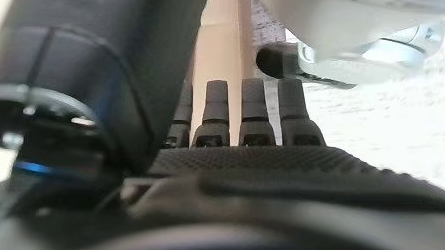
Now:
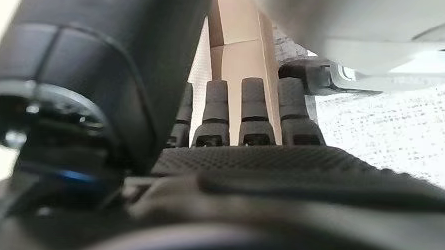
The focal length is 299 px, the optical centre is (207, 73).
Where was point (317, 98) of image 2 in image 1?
hidden
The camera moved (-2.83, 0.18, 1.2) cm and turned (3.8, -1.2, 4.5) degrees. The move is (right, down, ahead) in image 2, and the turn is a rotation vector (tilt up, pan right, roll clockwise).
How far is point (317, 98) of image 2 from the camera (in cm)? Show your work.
In image 1: hidden, so can't triangulate
Estimated depth ~ 55.5 cm
